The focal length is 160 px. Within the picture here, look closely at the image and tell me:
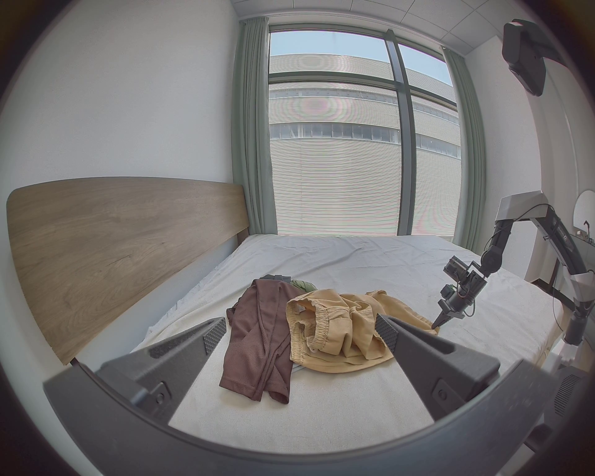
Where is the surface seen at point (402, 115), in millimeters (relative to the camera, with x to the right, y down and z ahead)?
(1099, -1287, 1250)

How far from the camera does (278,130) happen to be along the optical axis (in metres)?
1.36

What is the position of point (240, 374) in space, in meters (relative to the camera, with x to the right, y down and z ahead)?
(-0.120, 0.285, 0.260)

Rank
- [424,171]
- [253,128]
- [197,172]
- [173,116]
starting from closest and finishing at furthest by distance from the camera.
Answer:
[173,116] < [197,172] < [253,128] < [424,171]

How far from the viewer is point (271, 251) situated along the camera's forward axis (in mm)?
1083

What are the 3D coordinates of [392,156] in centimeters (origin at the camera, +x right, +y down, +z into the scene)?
(98.1, -84.9, 140.9)

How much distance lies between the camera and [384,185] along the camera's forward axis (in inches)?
58.55

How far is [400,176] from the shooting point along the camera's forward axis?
1.46m

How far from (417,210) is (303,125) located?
4.747ft

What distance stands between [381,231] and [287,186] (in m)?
1.08

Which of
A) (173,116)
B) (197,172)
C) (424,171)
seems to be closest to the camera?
(173,116)

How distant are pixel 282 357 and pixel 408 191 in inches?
69.63

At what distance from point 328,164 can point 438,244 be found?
1256 millimetres

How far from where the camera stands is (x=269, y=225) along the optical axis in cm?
148.9

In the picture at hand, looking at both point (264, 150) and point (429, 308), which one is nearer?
point (429, 308)

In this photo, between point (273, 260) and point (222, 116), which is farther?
point (222, 116)

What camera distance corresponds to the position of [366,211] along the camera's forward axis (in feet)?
5.08

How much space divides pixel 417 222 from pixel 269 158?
64.24 inches

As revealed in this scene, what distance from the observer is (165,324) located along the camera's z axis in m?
0.39

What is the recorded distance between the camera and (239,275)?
2.461 ft

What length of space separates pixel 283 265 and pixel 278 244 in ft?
1.30

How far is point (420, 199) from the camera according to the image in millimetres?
1416
